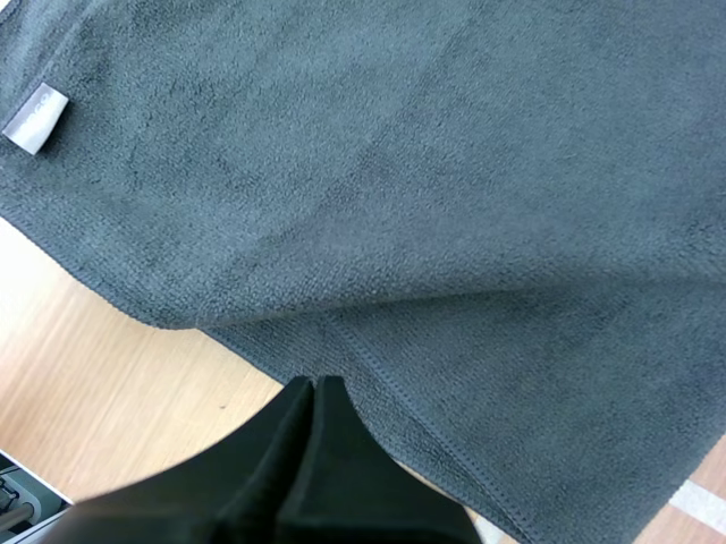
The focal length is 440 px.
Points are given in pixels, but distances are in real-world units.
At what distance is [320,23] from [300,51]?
17mm

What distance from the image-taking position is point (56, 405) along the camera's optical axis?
0.20m

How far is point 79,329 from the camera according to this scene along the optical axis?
20.7 cm

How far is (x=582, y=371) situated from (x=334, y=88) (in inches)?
6.38

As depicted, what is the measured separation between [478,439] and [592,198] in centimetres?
11.2

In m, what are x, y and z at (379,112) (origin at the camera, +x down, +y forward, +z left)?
(-0.074, 0.197, -0.006)

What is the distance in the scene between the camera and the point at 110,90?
208mm

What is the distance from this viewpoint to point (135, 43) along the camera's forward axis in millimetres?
211

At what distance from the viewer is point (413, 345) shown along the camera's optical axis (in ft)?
0.60

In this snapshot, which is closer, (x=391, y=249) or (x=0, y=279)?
(x=391, y=249)

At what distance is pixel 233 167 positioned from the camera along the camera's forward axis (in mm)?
197

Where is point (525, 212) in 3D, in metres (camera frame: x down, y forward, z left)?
(-0.027, 0.185, -0.067)

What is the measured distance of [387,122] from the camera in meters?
0.20

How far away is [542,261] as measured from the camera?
177 millimetres

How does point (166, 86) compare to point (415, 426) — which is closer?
point (415, 426)

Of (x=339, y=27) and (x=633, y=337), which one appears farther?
(x=339, y=27)

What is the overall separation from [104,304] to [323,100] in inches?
5.56

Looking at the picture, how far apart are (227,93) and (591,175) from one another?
0.548ft

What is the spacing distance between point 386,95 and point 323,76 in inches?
1.19

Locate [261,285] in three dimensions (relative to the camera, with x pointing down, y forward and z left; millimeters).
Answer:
(3, 167, 40)

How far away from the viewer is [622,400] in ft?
0.57
